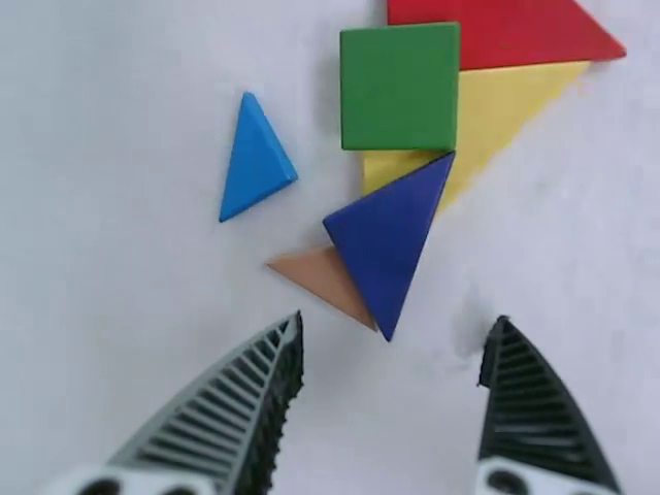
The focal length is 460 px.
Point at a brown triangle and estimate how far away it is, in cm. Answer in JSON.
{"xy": [310, 276], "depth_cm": 17.1}
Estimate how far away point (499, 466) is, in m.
0.08
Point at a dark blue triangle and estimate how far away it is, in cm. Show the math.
Position in the image: (392, 232)
Edges: (329, 215), (423, 247)
Span in pixels = sqrt((423 - 329)^2 + (247 - 215)^2) = 99 px
Real span ≈ 3.3 cm
Depth = focal length * real span / span in pixels = 460 * 3.3 / 99 = 15.3 cm
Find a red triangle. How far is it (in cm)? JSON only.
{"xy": [500, 31], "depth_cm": 13.7}
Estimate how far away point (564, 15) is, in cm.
13.2
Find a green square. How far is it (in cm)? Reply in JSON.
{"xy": [401, 87], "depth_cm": 13.7}
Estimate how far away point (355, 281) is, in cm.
16.0
